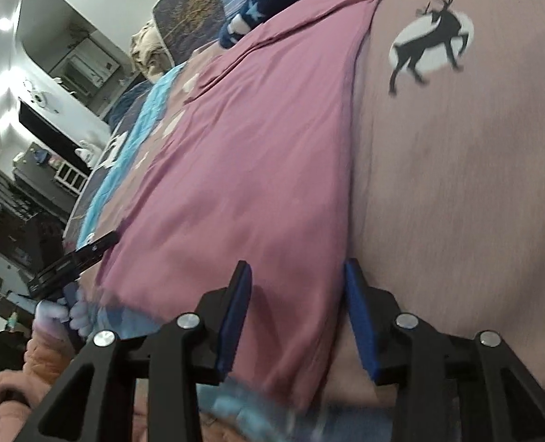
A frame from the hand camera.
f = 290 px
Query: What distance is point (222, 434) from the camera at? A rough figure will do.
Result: 173 mm
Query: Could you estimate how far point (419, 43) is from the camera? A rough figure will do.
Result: 150 mm
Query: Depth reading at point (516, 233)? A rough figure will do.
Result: 73 mm
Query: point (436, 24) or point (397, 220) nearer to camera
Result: Point (397, 220)
